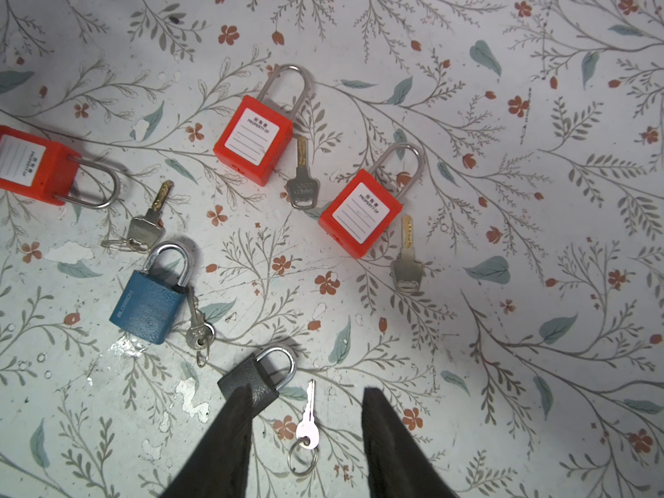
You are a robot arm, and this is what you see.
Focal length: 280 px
The camera is separated from the black padlock near (x=252, y=375) by 7 in.
Depth comparison of the point at (x=471, y=95) and the small key near (x=308, y=424): the farther is the point at (x=471, y=95).
The actual distance between the black padlock near (x=252, y=375) and the small key near (x=308, y=424) is close to 2 in.
The nearer to the camera, of the point at (x=95, y=37) and the point at (x=642, y=171), is the point at (x=95, y=37).
